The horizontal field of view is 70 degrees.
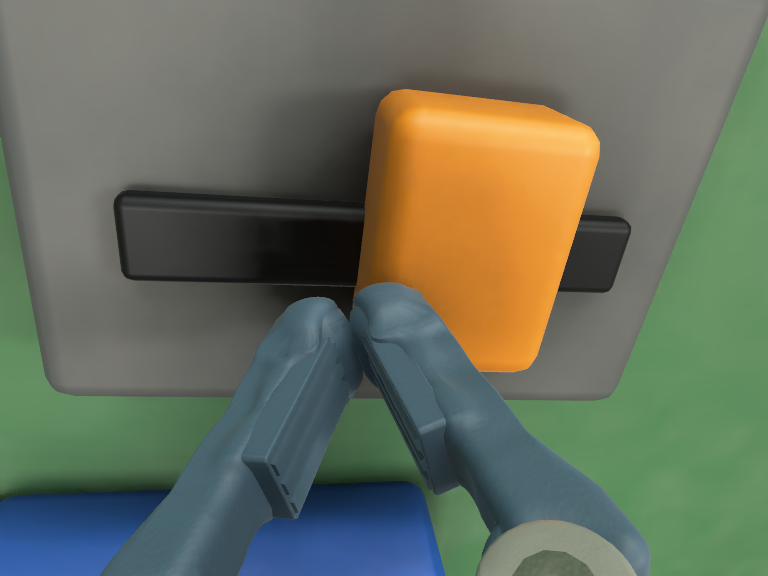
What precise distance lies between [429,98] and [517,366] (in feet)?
0.22

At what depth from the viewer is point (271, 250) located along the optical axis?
133mm

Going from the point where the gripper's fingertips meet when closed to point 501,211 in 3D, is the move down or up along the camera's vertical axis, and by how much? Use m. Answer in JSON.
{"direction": "up", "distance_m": 0.025}

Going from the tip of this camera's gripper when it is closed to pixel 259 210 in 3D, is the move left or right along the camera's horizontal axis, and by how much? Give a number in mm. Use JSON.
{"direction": "left", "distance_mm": 23}

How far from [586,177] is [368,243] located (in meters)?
0.05

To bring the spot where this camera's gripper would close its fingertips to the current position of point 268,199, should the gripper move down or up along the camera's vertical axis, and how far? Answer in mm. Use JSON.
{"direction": "up", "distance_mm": 30}

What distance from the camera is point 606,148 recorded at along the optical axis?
0.14m

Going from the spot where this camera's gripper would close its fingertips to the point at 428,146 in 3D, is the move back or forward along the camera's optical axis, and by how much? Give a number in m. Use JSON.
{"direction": "back", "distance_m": 0.018}

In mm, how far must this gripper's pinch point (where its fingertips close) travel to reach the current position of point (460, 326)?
24

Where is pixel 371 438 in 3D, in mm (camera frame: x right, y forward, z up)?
(-5, 238, -65)

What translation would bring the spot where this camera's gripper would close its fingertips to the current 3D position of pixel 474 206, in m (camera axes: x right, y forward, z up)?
(0.024, -0.011, 0.026)

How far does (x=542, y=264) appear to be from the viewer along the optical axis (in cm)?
12.1

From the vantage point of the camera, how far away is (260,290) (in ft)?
0.48

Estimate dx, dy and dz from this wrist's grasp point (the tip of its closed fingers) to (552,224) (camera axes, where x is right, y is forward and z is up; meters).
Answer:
(0.042, -0.006, 0.022)

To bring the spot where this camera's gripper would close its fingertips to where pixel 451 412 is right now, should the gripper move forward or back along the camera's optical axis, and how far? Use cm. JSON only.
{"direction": "back", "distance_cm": 3.8}

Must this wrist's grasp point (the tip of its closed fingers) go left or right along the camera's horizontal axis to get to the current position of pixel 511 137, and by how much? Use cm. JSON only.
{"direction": "right", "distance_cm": 3.1}

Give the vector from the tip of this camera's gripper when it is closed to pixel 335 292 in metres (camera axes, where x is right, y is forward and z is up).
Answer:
(-0.007, 0.028, 0.008)

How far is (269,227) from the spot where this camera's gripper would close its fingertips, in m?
0.03

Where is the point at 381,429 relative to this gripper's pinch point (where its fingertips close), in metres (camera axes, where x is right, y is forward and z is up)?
(0.005, 0.114, -0.052)
